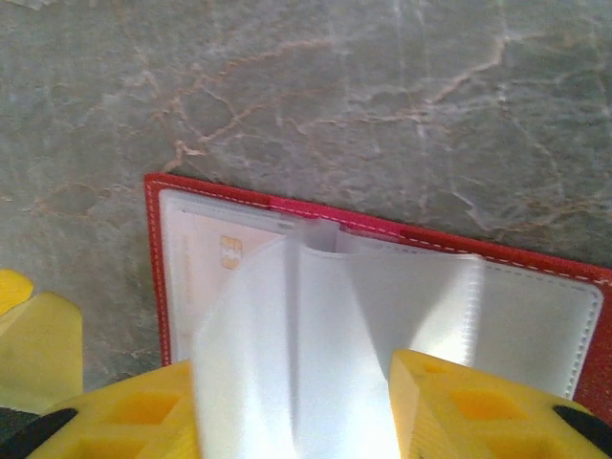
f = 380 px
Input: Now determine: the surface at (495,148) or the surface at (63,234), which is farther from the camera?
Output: the surface at (63,234)
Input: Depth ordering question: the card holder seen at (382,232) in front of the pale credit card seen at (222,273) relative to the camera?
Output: yes
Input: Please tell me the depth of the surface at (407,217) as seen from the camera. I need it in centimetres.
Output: 9.9 centimeters
